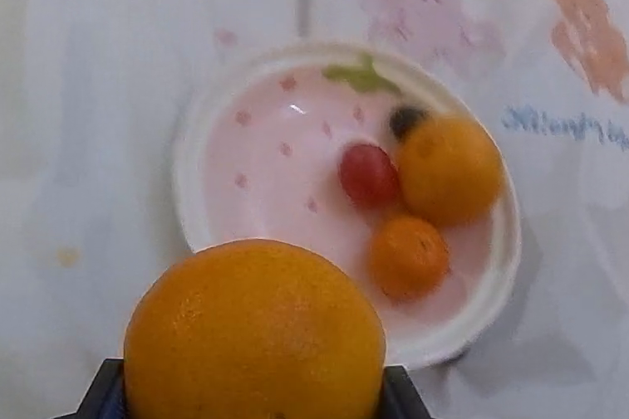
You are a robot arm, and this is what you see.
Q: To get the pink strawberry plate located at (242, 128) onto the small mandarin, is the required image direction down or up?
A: Down
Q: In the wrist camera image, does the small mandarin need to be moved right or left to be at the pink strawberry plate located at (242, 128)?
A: Left
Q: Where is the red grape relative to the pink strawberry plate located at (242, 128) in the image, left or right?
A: Right
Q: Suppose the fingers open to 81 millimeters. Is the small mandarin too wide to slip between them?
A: Nope
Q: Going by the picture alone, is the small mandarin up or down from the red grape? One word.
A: Down
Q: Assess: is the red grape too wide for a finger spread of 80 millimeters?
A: Nope
